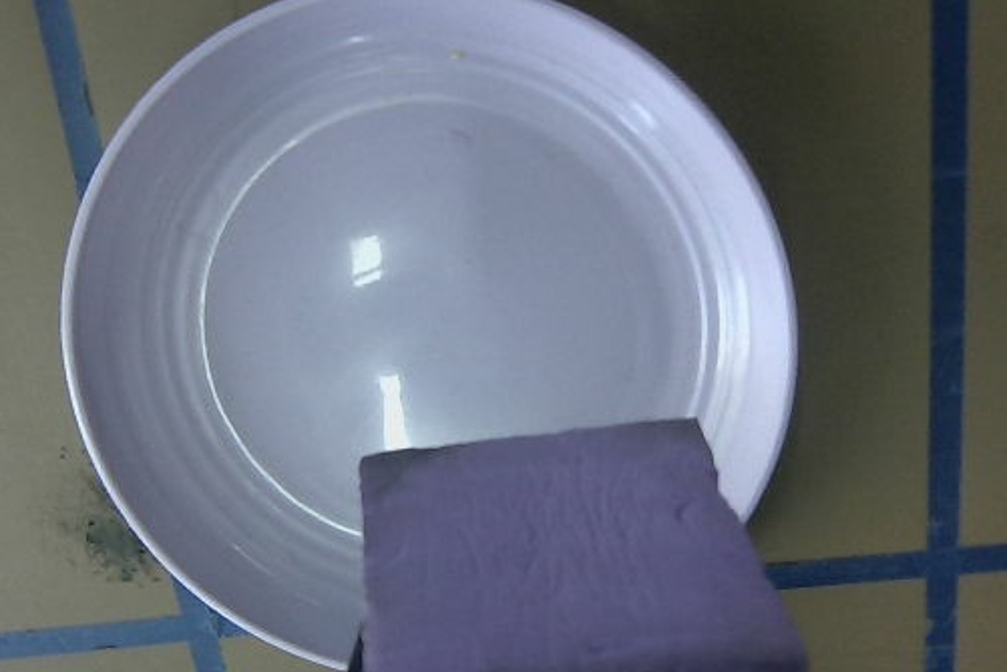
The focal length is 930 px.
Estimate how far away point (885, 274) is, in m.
0.26
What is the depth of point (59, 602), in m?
0.30
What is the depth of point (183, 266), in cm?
25.4
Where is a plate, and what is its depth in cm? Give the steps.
Position in the image: (421, 210)
Endpoints: (78, 418), (748, 172)
Size in pixels = sqrt((748 - 78)^2 + (418 - 172)^2) = 714 px
Real size: about 18.7 cm
Distance = focal length * real size / size in pixels = 930 * 18.7 / 714 = 24.4 cm
